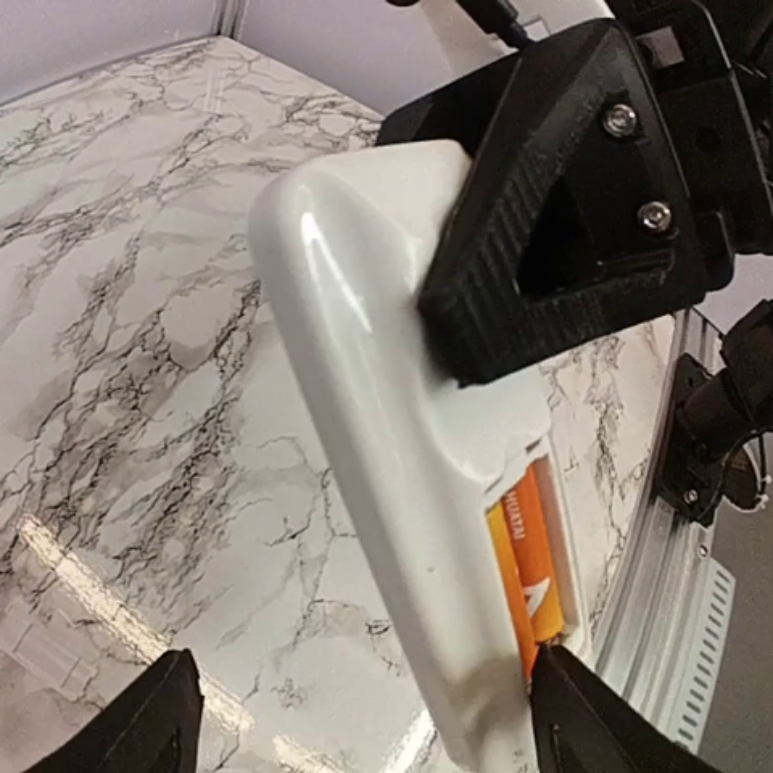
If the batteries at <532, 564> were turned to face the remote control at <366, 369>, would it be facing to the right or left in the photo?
left
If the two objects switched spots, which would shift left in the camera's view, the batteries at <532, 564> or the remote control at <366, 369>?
the batteries
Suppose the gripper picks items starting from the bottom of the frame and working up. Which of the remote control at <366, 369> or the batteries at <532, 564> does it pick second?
the remote control
